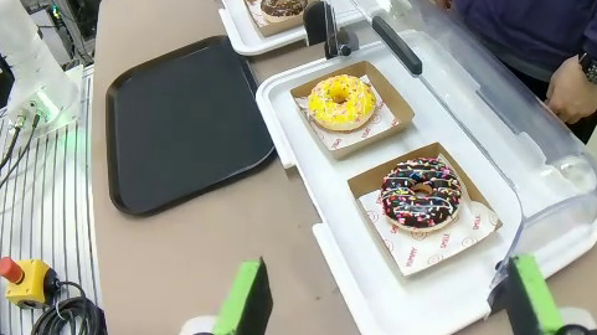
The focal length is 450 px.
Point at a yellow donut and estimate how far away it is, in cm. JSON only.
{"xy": [340, 101], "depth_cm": 64.2}
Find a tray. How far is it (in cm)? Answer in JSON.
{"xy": [186, 132], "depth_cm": 68.9}
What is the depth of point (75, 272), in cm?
68.3
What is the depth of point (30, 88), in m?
0.895
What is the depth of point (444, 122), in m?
0.601
